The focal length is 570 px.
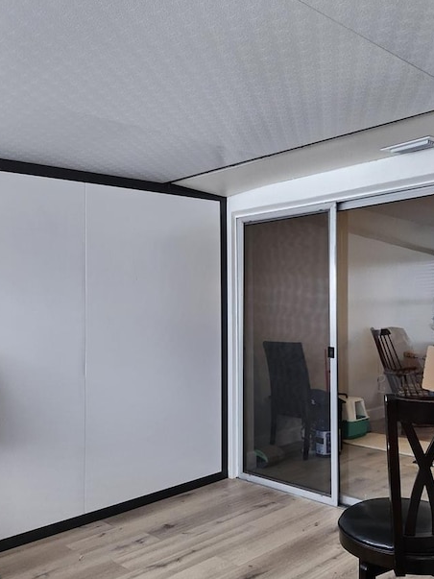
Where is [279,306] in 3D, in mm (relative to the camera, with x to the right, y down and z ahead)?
(493, 136, 4404)

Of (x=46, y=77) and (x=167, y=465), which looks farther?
(x=167, y=465)

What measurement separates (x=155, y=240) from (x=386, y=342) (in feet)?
5.95

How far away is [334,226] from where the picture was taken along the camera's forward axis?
4.02 m

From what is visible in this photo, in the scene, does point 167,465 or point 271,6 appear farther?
point 167,465

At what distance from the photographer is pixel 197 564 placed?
3.19m

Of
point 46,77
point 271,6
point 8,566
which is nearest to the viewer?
point 271,6

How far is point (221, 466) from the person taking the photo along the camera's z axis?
466 cm

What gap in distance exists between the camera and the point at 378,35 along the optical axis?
1.92 m

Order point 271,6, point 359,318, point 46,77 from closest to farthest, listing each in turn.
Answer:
point 271,6 < point 46,77 < point 359,318

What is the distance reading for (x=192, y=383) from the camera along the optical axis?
14.6ft

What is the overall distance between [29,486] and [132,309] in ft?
4.33

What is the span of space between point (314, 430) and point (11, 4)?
331 cm

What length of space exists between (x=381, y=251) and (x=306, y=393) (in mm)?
1203

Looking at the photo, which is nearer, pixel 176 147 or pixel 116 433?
pixel 176 147

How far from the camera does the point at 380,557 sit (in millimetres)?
1762

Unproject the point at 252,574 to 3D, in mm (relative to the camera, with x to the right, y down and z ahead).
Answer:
(191, 1543, 3035)

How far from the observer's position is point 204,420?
14.8 feet

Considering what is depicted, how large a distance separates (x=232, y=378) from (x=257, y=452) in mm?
634

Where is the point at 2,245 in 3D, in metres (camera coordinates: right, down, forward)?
(-1.29, -0.26, 3.50)

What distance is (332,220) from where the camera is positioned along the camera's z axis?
13.2ft

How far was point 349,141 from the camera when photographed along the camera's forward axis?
3.20 m

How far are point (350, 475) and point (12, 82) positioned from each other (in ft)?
10.6
